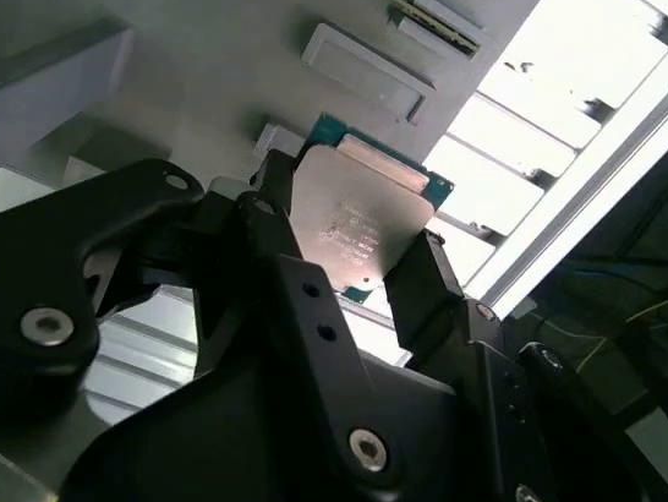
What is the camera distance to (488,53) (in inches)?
8.06

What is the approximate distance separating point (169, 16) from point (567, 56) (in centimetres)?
17.4

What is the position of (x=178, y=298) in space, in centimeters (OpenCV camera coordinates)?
(-9.4, 2.8, 29.0)

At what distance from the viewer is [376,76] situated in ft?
0.657

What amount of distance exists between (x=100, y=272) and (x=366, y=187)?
77 mm

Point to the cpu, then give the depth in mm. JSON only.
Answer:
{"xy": [356, 221], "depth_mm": 143}

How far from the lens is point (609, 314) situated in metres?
1.360

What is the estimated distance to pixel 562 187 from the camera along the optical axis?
0.250m

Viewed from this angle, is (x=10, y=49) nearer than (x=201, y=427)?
No

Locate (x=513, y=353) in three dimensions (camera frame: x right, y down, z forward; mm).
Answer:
(40, 23, 111)

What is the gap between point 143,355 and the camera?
12.54 inches

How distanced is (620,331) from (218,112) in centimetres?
147.7

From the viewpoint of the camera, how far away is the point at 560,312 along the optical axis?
54.58 inches

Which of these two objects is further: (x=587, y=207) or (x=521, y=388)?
(x=587, y=207)

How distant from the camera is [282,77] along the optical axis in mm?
211

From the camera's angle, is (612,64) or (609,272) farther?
(609,272)

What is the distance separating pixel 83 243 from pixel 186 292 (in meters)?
0.219

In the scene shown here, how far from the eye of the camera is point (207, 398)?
0.068 meters
